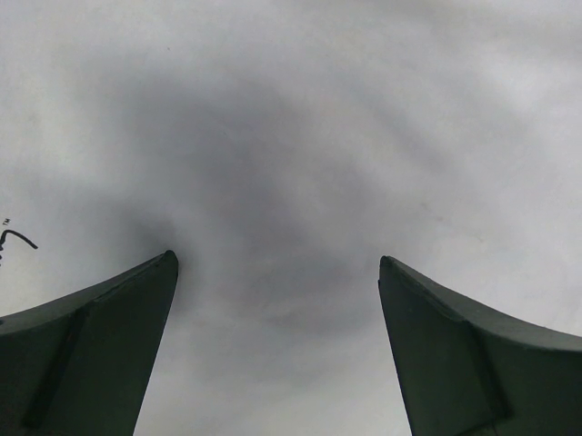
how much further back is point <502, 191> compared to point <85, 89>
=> Approx. 0.065 m
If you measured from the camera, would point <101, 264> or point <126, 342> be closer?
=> Point <126, 342>
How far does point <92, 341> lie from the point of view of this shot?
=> Approx. 0.089 m
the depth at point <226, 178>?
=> Approx. 0.149 m
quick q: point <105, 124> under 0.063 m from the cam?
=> No
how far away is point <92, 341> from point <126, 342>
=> Approx. 0.019 m
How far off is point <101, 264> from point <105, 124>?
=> Approx. 0.058 m
